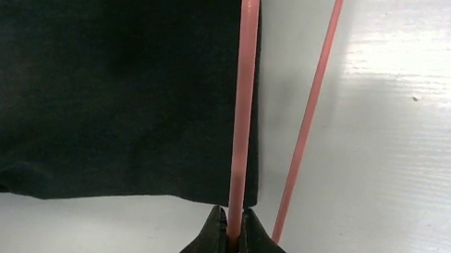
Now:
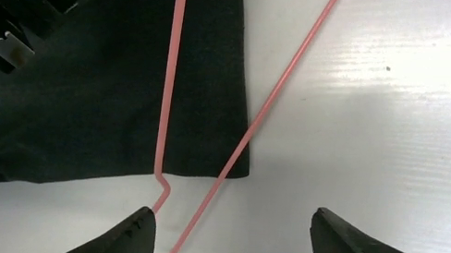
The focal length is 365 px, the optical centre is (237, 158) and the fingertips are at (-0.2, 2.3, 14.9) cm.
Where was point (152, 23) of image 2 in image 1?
[164, 39]
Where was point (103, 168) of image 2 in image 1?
[110, 187]
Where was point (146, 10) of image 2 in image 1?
[158, 25]
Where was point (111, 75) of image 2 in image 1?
[120, 92]
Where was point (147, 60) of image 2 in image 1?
[158, 78]
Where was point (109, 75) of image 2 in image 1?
[118, 92]
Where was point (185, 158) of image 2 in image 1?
[193, 183]
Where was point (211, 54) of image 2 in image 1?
[224, 76]
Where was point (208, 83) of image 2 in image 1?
[220, 107]
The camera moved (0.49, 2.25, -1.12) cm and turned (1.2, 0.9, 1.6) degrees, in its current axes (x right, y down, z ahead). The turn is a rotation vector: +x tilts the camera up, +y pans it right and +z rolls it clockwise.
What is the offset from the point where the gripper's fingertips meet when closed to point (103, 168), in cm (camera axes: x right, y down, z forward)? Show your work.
Match in image 1: (110, 187)
Lens distortion: small
Corrected for the turn = (110, 187) rotated by (-1.2, -0.9, -1.6) degrees = (104, 199)
Disparity in y = 199 - 168 = 31 px
Pixels from centre = 199 - 158 = 41 px
Depth = (focal length · move down - pixels from centre · move ahead) / disparity = (365 · 2.25 - 41 · (-1.12)) / 31 = (821.25 - (-45.92)) / 31 = 867.17 / 31 = 28.0 cm
Right of the camera = (x - centre x) · depth / focal length = (103 - 237) · 28.0 / 365 = -10.3 cm
Down from the camera = (y - centre y) · depth / focal length = (168 - 158) · 28.0 / 365 = 0.8 cm
Offset = (right, down, depth) - fingertips = (-10.3, 0.8, 28.0) - (-0.2, 2.3, 14.9) = (-10.1, -1.5, 13.1) cm
Between the fingers? no
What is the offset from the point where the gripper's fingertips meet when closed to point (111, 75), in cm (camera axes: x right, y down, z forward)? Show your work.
Match in image 1: (120, 92)
Lens distortion: small
Corrected for the turn = (120, 92) rotated by (-1.2, -0.9, -1.6) degrees = (112, 103)
Disparity in y = 103 - 75 = 28 px
Pixels from centre = 103 - 158 = -55 px
Depth = (focal length · move down - pixels from centre · move ahead) / disparity = (365 · 2.25 - (-55) · (-1.12)) / 28 = (821.25 - 61.6) / 28 = 759.65 / 28 = 27.1 cm
Right of the camera = (x - centre x) · depth / focal length = (111 - 237) · 27.1 / 365 = -9.4 cm
Down from the camera = (y - centre y) · depth / focal length = (75 - 158) · 27.1 / 365 = -6.2 cm
Offset = (right, down, depth) - fingertips = (-9.4, -6.2, 27.1) - (-0.2, 2.3, 14.9) = (-9.2, -8.5, 12.2) cm
Between the fingers? no
